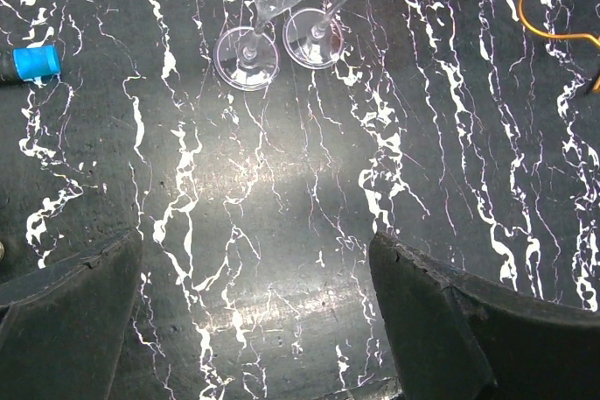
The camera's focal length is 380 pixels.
How long would the blue cap located at (37, 60) be if I held it up to a ruler? I need it in millimetres.

Somewhere around 36 mm.

If I drew a straight line from the blue-capped marker located at (11, 66) to the blue cap located at (37, 60), how long would it be? I need it in millimetres.

Best guess: 21 mm.

Not the length, the width: how wide is the blue cap located at (37, 60)? I need it in millimetres.

I'd estimate 25 mm.

